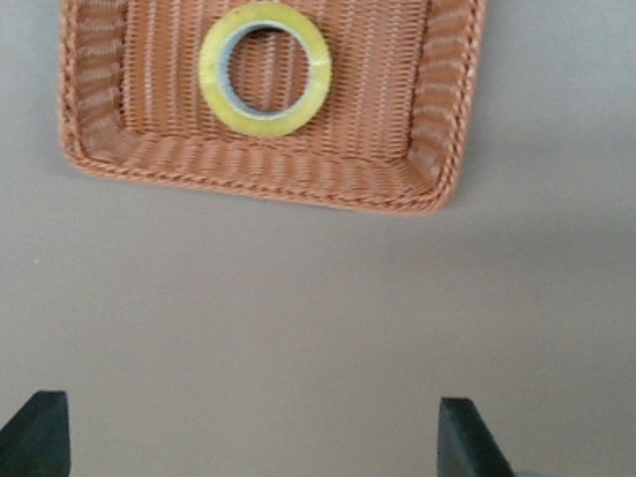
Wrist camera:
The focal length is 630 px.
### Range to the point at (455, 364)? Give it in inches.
25.4

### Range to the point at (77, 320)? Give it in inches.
24.9

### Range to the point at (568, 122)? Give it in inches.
23.1

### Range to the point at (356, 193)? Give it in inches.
21.6

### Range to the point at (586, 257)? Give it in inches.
24.3

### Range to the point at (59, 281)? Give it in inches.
24.5

